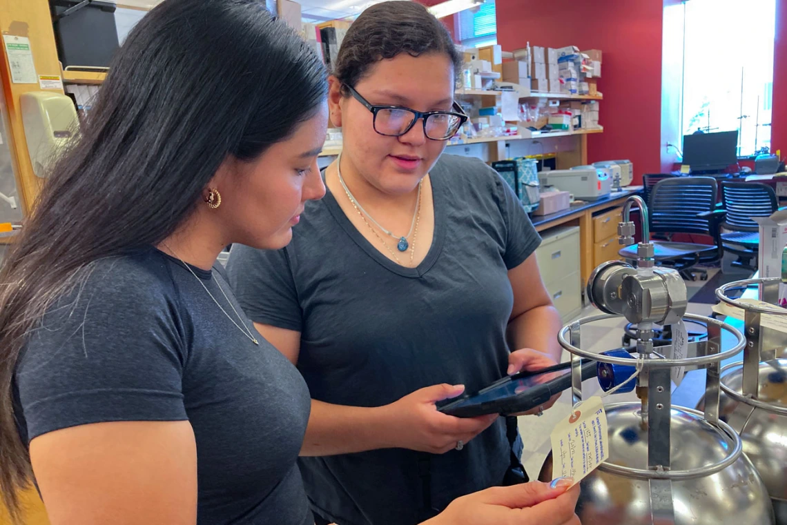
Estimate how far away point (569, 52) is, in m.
5.727
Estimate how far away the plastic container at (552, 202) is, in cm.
435.4
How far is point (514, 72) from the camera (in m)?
5.020
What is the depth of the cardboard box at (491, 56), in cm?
484.0
